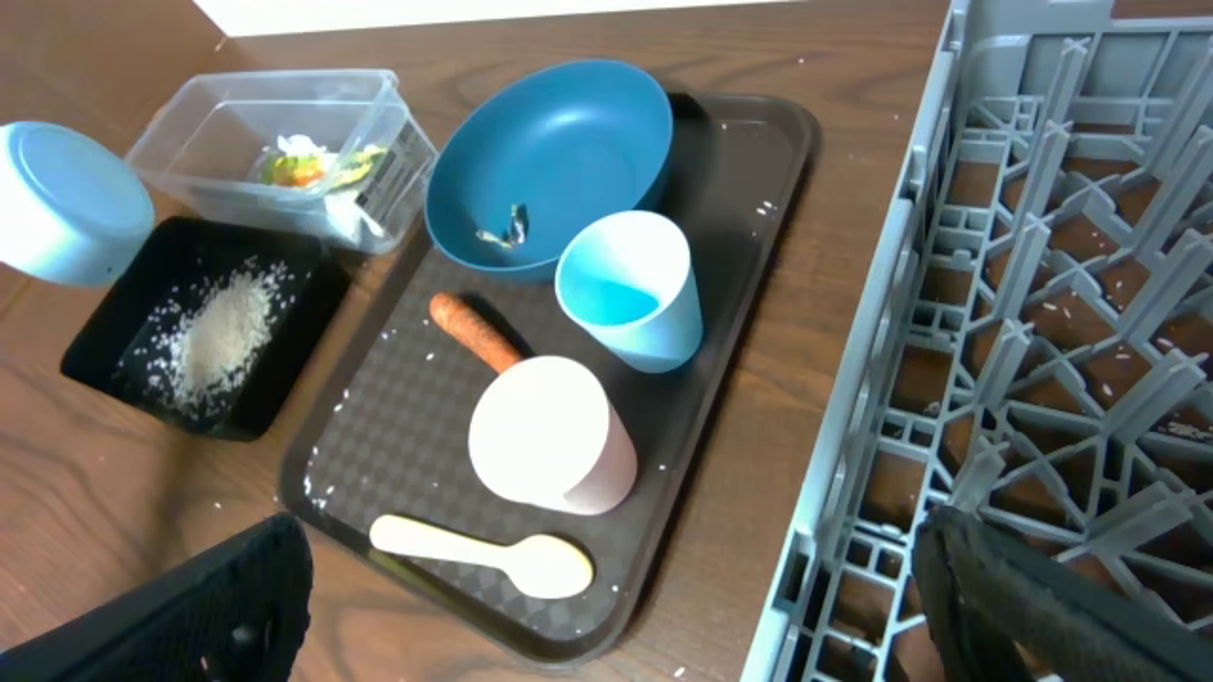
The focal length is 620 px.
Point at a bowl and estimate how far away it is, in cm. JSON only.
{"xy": [554, 160], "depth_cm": 51.3}
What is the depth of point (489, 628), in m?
0.356
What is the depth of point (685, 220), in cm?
44.2
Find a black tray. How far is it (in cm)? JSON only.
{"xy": [376, 457], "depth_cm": 44.5}
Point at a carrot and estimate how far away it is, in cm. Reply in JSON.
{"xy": [457, 319], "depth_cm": 44.4}
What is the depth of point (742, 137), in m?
0.458
